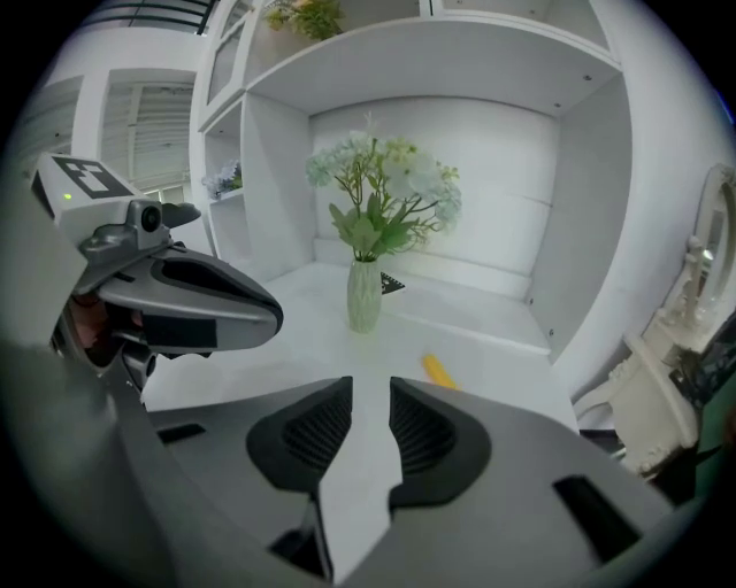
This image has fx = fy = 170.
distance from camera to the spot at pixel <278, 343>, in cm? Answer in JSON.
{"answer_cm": 26.1}
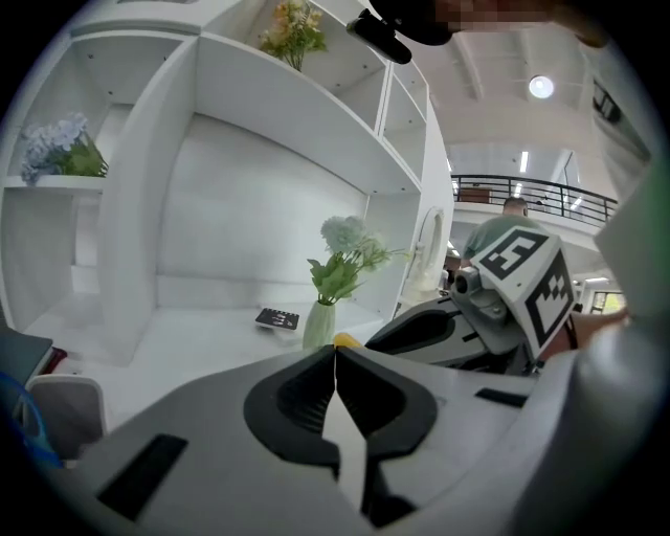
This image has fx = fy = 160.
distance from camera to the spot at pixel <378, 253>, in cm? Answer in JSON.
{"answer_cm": 25.7}
